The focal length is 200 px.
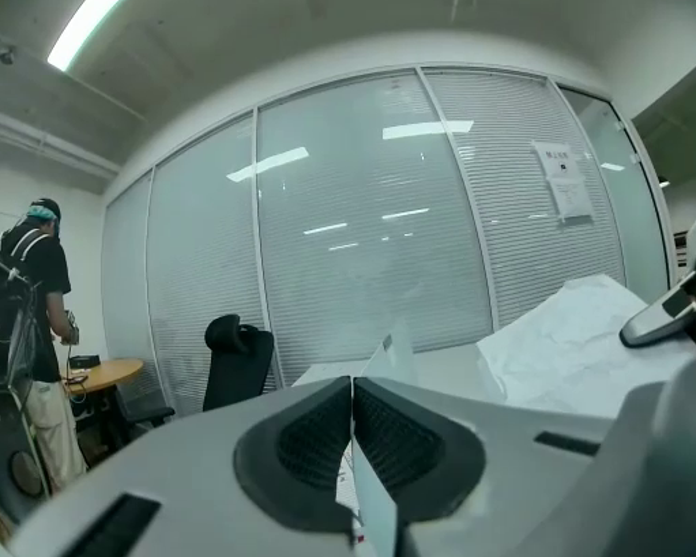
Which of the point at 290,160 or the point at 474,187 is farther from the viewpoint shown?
the point at 290,160

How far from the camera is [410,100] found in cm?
93.0

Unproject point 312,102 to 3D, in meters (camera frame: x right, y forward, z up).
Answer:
(-0.216, 1.026, 1.082)

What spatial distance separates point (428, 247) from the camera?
890 millimetres

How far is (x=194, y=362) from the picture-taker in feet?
3.564

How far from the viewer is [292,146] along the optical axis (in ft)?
3.366

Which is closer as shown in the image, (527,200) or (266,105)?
(527,200)

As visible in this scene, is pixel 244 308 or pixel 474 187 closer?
pixel 474 187

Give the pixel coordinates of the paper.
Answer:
[575,335]

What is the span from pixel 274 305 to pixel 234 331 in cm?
25.3

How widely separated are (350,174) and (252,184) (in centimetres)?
56.4

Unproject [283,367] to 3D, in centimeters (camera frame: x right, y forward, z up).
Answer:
(-32.9, 98.3, -45.7)

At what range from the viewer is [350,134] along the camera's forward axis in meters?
0.972

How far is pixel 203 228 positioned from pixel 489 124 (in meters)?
1.799

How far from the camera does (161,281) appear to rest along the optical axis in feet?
3.800

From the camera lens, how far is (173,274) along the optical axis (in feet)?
3.731

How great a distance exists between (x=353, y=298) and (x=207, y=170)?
1.282m

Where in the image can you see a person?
[56, 267]

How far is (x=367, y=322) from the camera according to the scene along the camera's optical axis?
923 mm
